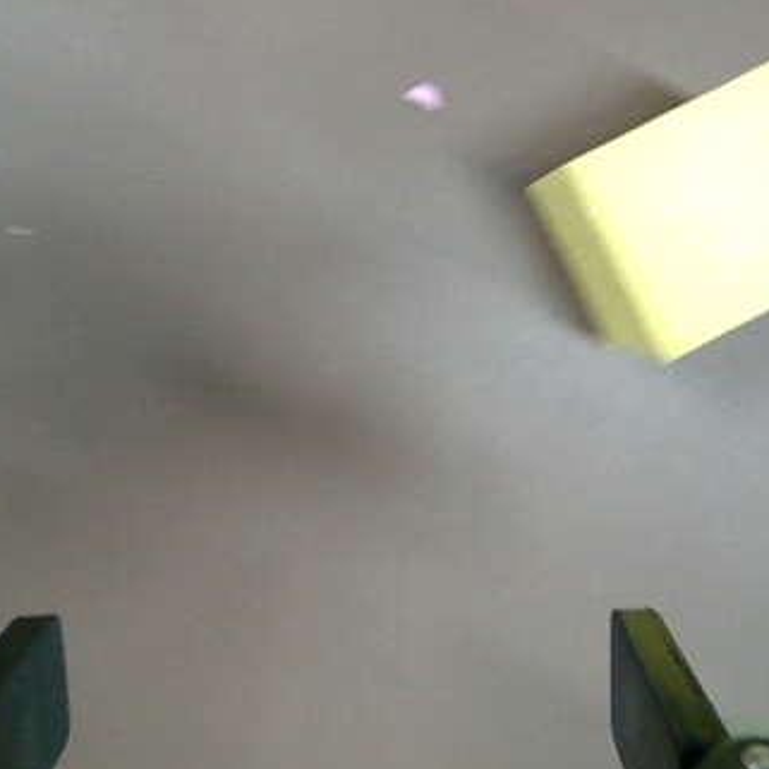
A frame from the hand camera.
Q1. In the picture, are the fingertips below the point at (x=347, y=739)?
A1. No.

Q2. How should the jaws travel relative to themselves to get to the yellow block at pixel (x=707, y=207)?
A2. 0.094 m right, 0.071 m up and 0.093 m forward in the hand's frame.

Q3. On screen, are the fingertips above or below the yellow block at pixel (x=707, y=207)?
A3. The fingertips appear below the yellow block at pixel (x=707, y=207) in the frame.

